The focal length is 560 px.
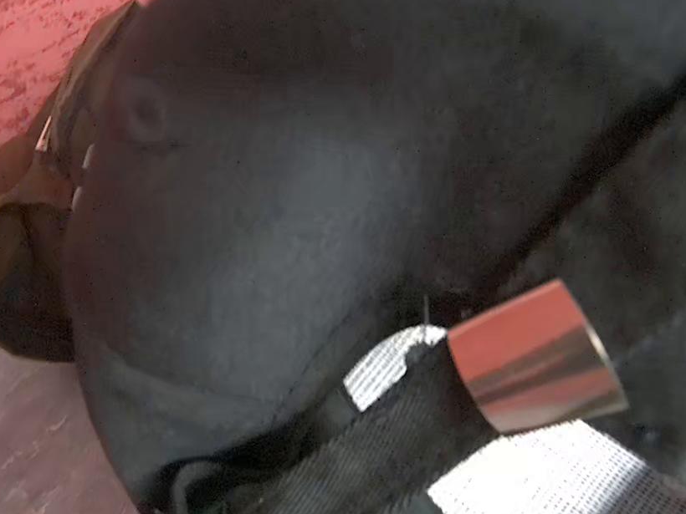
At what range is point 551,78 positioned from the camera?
7.7cm

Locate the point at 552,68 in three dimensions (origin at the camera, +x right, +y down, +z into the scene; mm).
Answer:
(28, -23, 76)

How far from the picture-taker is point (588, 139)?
0.08 meters

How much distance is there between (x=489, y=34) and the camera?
7.7 cm

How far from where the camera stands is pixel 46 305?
357 millimetres

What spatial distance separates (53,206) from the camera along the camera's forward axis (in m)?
0.34

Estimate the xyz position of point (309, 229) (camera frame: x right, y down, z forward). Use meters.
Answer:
(-0.006, -0.004, 0.097)

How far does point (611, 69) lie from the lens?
7.3cm

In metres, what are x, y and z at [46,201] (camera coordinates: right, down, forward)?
(-0.167, -0.027, 0.330)

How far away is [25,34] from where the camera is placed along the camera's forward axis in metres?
0.44

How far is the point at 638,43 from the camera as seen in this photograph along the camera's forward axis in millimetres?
71

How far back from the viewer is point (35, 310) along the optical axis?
0.35 metres
